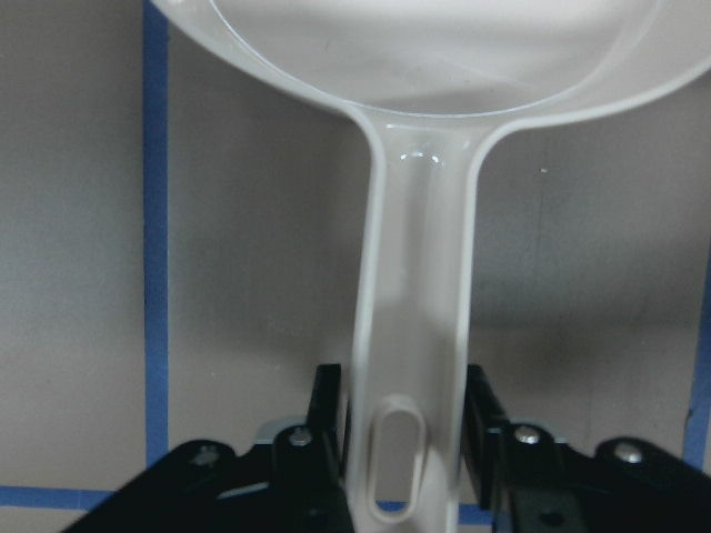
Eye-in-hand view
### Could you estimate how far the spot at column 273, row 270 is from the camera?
The distance from the camera to the spot at column 273, row 270 comes out to 8.6 in.

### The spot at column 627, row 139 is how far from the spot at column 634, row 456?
The 3D distance between the spot at column 634, row 456 and the spot at column 627, row 139 comes to 6.0 in.

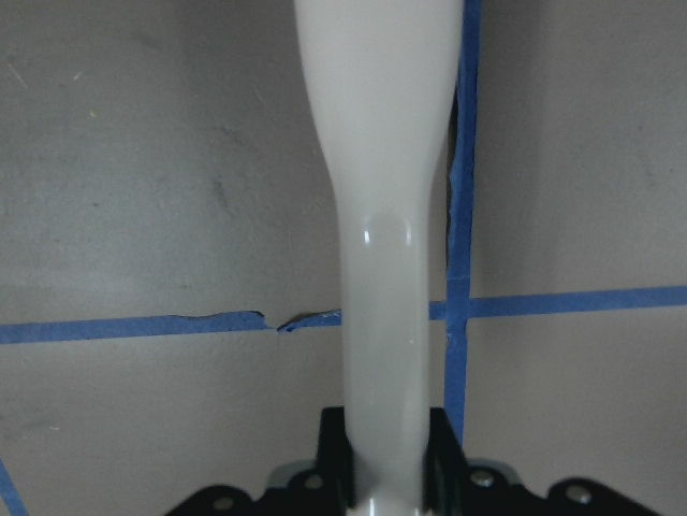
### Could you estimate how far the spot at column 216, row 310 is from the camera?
The distance from the camera to the spot at column 216, row 310 comes out to 8.5 in.

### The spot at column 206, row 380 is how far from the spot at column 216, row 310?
The 3D distance between the spot at column 216, row 310 and the spot at column 206, row 380 comes to 1.6 in.

